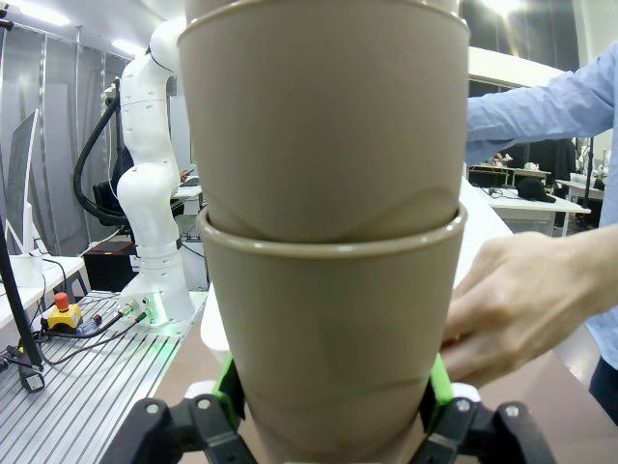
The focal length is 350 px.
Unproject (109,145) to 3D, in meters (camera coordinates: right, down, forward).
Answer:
(-2.635, -1.229, 3.845)

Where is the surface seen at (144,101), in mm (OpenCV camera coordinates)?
(-362, -298, 642)

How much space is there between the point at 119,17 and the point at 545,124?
416.2cm

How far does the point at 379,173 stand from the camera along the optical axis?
0.063 meters

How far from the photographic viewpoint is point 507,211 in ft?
5.308

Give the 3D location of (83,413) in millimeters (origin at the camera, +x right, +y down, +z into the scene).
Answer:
(-419, 311, 480)

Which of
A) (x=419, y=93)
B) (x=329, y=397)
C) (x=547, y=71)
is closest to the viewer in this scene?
(x=419, y=93)

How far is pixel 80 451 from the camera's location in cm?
39.6

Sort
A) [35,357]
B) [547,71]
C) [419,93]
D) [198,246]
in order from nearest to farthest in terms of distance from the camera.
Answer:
[419,93] → [35,357] → [198,246] → [547,71]

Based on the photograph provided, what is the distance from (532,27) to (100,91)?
22.839 ft

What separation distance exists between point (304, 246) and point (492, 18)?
6.742m

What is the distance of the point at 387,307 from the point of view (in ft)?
0.238

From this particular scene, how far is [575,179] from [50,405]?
4414 mm

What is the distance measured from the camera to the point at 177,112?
547.4 cm

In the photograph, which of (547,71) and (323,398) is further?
(547,71)

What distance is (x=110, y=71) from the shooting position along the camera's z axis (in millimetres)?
3563

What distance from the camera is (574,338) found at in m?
1.822

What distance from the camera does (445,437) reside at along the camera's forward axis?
0.257ft

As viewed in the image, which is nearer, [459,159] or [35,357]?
[459,159]

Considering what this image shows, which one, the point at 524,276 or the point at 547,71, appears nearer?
the point at 524,276

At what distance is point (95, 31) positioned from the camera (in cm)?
293.4

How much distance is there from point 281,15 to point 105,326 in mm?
820

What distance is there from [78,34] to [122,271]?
2.952 metres
